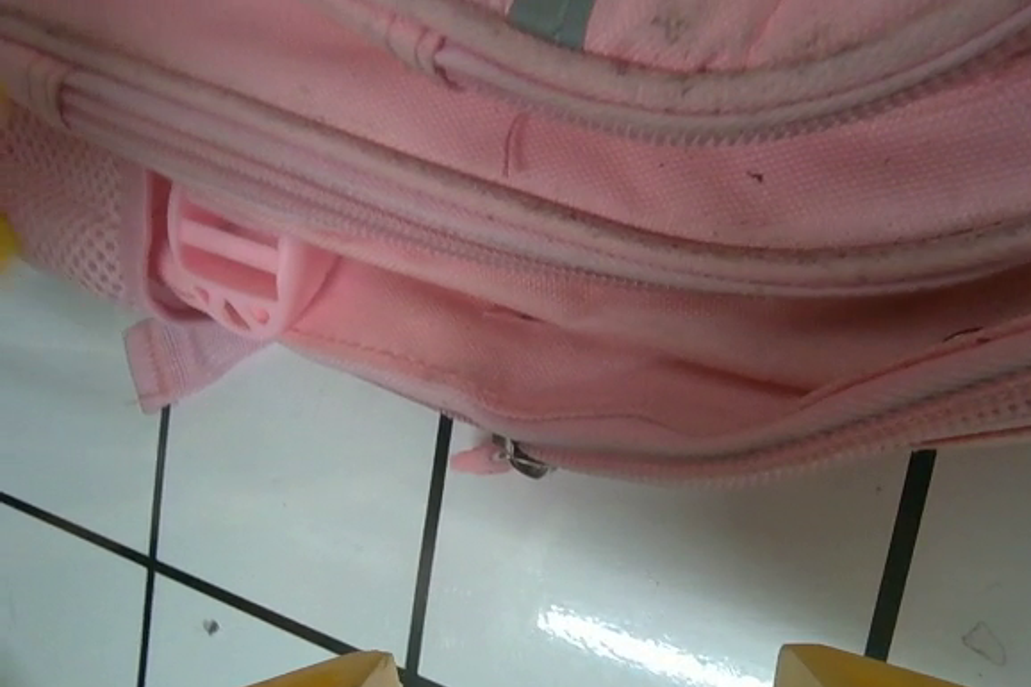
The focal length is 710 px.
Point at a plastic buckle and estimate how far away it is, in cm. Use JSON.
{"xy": [255, 279], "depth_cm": 14.0}
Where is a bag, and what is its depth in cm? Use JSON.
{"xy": [354, 150], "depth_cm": 11.3}
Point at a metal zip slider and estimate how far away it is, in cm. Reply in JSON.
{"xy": [528, 466], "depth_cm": 15.4}
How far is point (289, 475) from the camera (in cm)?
18.7
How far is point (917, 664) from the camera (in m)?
0.124
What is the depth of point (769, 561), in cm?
13.5
